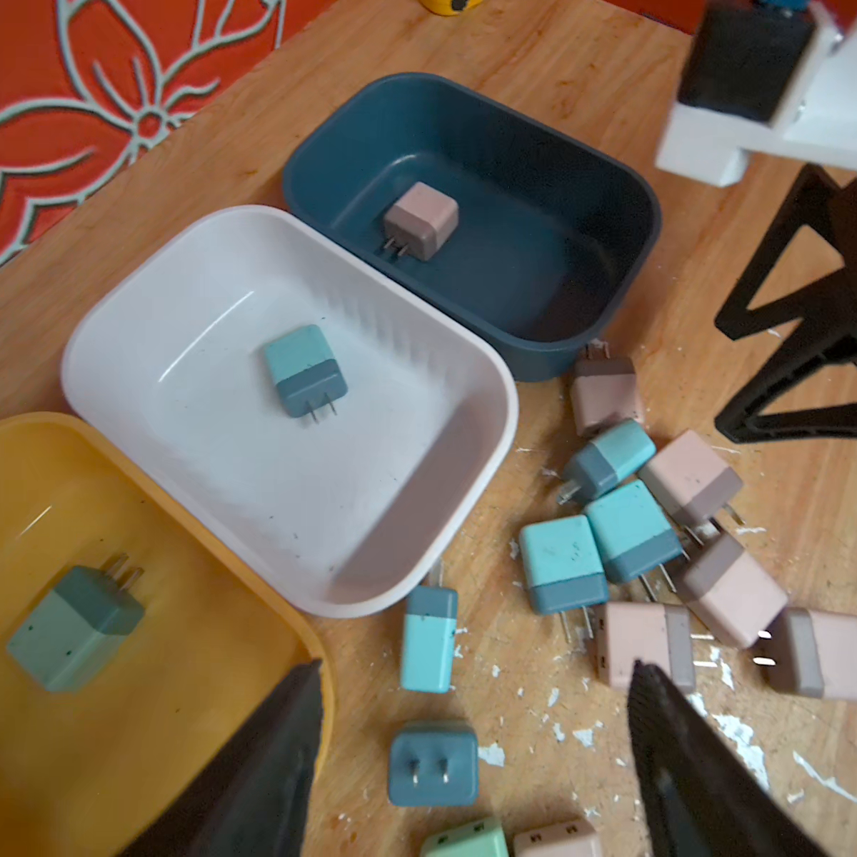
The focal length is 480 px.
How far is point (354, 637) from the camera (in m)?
0.276
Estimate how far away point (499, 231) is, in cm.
39.3
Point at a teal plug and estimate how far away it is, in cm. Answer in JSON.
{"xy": [83, 620], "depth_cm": 24.9}
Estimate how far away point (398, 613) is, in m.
0.282
